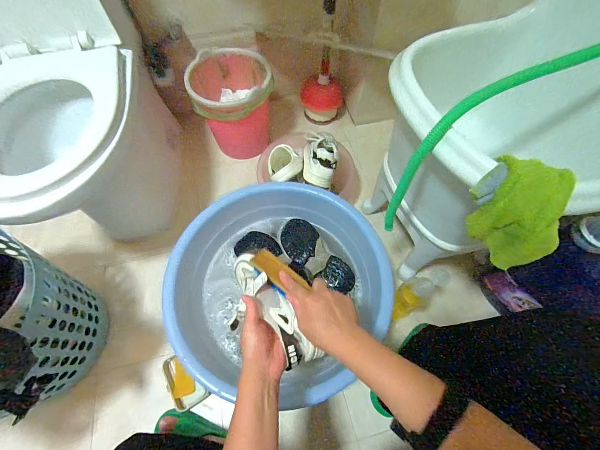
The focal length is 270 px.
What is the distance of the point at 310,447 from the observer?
619mm

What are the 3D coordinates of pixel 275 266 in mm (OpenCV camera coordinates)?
(-44, 73, 474)

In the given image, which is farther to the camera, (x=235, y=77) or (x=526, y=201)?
(x=235, y=77)

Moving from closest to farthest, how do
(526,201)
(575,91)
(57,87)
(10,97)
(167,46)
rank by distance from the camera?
(526,201)
(575,91)
(10,97)
(57,87)
(167,46)

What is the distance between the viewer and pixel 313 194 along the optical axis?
70.8 centimetres

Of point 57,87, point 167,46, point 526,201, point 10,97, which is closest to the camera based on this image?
point 526,201

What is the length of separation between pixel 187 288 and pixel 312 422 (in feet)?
1.436

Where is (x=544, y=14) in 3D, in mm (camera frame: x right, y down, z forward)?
(432, -373, 477)

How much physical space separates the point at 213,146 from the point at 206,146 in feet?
0.088

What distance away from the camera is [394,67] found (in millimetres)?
495

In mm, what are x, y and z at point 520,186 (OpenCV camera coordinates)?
(278, -49, 339)

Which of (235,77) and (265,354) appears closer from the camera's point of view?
(265,354)

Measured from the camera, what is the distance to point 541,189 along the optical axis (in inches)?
13.11

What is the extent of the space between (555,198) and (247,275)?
46.7 centimetres

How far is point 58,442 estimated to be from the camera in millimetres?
618

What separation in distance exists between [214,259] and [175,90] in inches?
23.46

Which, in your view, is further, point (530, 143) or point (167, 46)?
point (167, 46)

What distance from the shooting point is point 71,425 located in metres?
0.632

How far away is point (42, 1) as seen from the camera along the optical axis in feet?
1.885

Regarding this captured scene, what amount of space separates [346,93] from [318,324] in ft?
3.090

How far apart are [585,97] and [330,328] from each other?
2.117 ft

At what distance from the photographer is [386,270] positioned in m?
0.599

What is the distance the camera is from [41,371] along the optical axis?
514 mm
